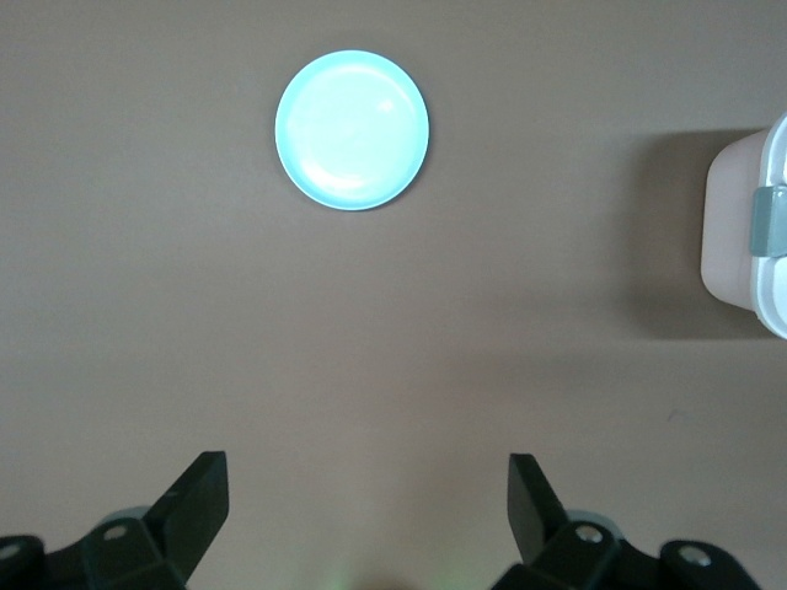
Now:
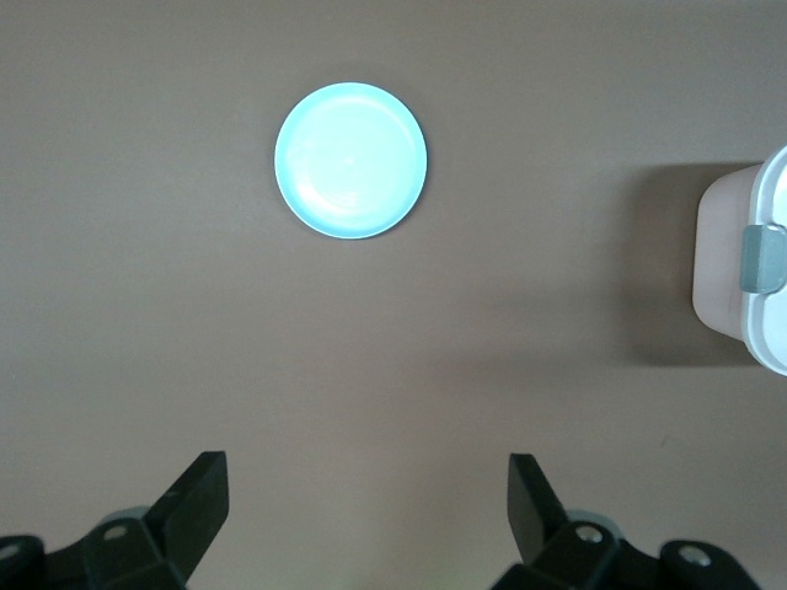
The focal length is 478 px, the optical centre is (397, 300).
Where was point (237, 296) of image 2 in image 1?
[239, 270]
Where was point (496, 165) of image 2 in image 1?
[499, 134]
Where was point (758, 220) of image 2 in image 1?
[768, 182]
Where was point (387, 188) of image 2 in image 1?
[389, 159]
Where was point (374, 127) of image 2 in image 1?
[375, 96]
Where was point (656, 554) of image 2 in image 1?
on the gripper
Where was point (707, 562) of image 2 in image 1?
on the gripper
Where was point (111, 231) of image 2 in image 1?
[112, 205]
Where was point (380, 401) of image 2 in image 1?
[383, 375]
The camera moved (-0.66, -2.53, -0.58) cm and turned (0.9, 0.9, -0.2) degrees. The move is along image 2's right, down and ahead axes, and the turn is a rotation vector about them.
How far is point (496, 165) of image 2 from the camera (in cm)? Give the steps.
In image 1: (499, 134)
Lens distortion: small
With the camera's turn undone = (499, 134) rotated by (-0.9, -0.9, 0.2) degrees = (491, 143)
Shift in y = 143 - 165 = -22 px
Pixels from centre = 143 - 300 = -157 px
Depth = (focal length * move down - pixels from centre * move ahead) / shift = (478 * (-2.53) - (-157) * (-0.58)) / (-22) = (-1209.34 - 91.06) / (-22) = -1300.4 / (-22) = 59.1 cm
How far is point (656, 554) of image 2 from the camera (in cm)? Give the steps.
In image 1: it moves with the camera, so can't triangulate
Estimated depth ≈ 65.0 cm
